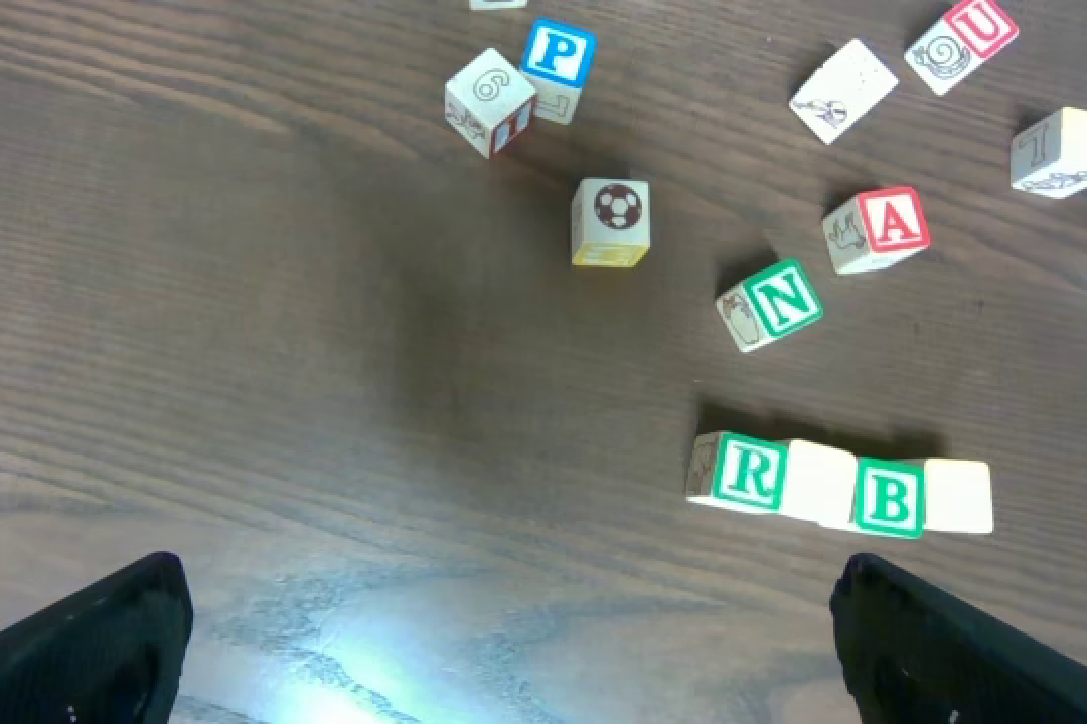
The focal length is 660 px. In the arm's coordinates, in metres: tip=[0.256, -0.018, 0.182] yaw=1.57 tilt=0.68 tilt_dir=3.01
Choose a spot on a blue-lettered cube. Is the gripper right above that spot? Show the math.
Blue-lettered cube: pixel (562, 43)
Where the gripper would land: (455, 534)
Error right in the image ≈ 0.042 m
Error up in the image ≈ 0.218 m
Image right, in the arm's axes = (cos(yaw), sin(yaw)) = (cos(1.57), sin(1.57)) = (0.001, 1.000)
Image up, in the arm's axes = (-sin(yaw), cos(yaw)) = (-1.000, 0.001)
Move = error right · image right + error up · image up = 0.042 · (0.001, 1.000) + 0.218 · (-1.000, 0.001) = (-0.218, 0.042) m
Goal = tip + move = (0.256, -0.018) + (-0.218, 0.042) = (0.038, 0.024) m
Distance to move = √((-0.218)² + 0.042²) = 0.222 m
Lined up (within 0.02 m)? 0.222 ≥ 0.02, so no
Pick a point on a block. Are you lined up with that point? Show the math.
Block: pixel (490, 101)
Where the gripper would land: (455, 534)
Error right in the image ≈ 0.010 m
Error up in the image ≈ 0.187 m
Image right, in the arm's axes = (cos(yaw), sin(yaw)) = (cos(1.57), sin(1.57)) = (0.001, 1.000)
Image up, in the arm's axes = (-sin(yaw), cos(yaw)) = (-1.000, 0.001)
Move = error right · image right + error up · image up = 0.010 · (0.001, 1.000) + 0.187 · (-1.000, 0.001) = (-0.187, 0.010) m
Goal = tip + move = (0.256, -0.018) + (-0.187, 0.010) = (0.069, -0.008) m
Distance to move = √((-0.187)² + 0.010²) = 0.187 m
Lined up (within 0.02 m)? 0.187 ≥ 0.02, so no
